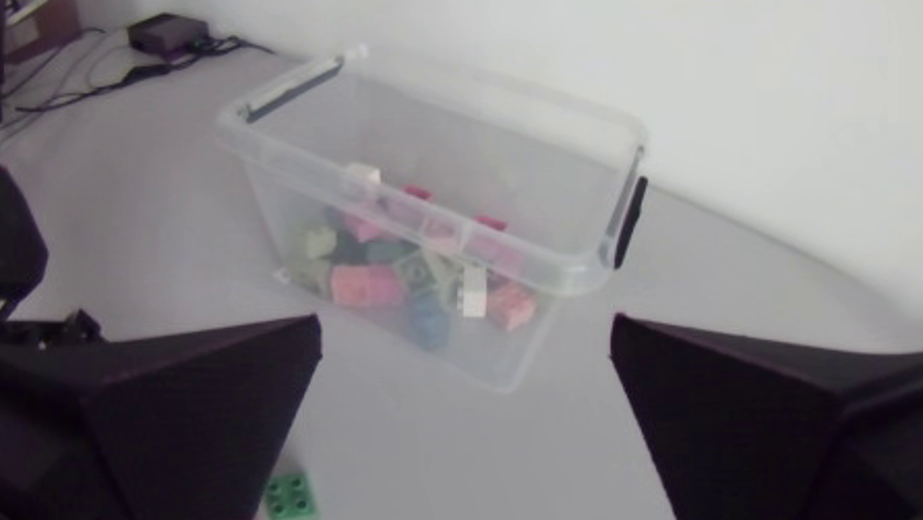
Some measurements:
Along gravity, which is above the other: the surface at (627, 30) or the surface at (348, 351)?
It's the surface at (627, 30).
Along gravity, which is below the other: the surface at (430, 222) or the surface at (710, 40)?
The surface at (430, 222) is lower.
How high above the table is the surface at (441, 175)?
It's 68 mm up.
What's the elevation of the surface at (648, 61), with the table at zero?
It's 157 mm up.
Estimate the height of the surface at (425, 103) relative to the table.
Its height is 139 mm.
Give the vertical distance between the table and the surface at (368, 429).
It's 0 mm up.
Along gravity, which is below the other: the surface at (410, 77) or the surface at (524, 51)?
The surface at (524, 51) is lower.
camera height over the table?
It's 333 mm up.
